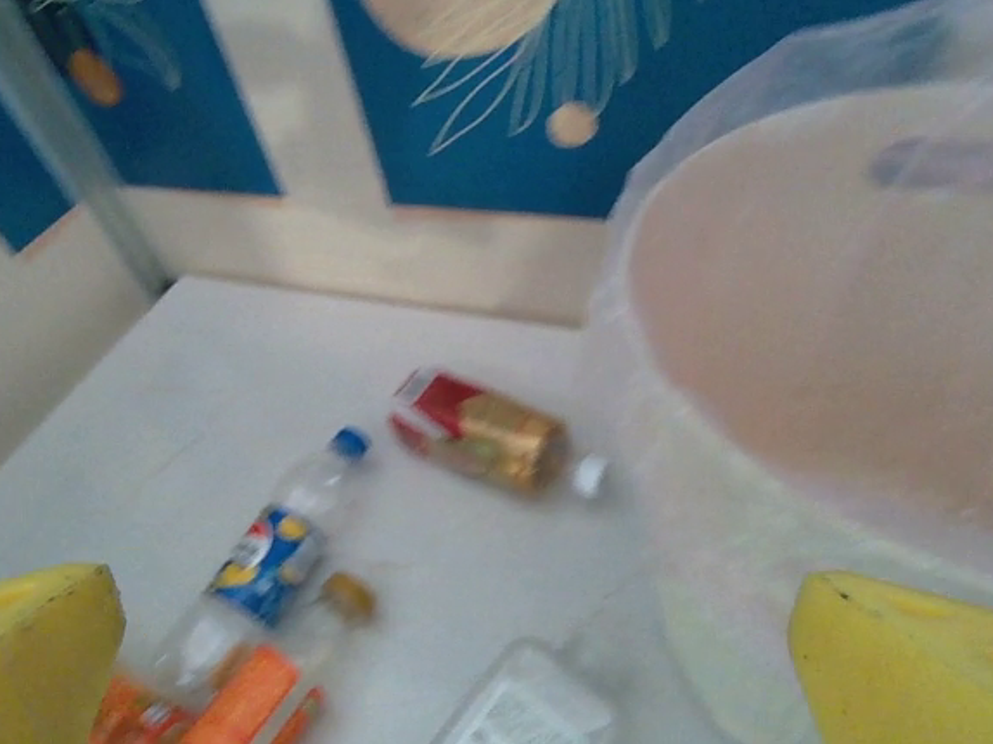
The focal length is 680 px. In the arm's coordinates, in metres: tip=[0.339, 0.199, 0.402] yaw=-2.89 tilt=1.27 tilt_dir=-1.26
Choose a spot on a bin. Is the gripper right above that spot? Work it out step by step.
Bin: pixel (794, 339)
Going straight down, the gripper lands: below the picture
Error right in the picture ≈ 0.169 m
Error up in the picture ≈ 0.259 m
Picture right, in the arm's axes = (cos(yaw), sin(yaw)) = (cos(-2.89), sin(-2.89)) = (-0.969, -0.249)
Picture up, in the arm's axes = (-sin(yaw), cos(yaw)) = (0.249, -0.969)
Move = error right · picture right + error up · picture up = 0.169 · (-0.969, -0.249) + 0.259 · (0.249, -0.969) = (-0.099, -0.293) m
Target = tip + move = (0.339, 0.199) + (-0.099, -0.293) = (0.240, -0.094) m
Distance to move = √((-0.099)² + (-0.293)²) = 0.309 m
Lined up (within 0.02 m)? 0.309 ≥ 0.02, so no
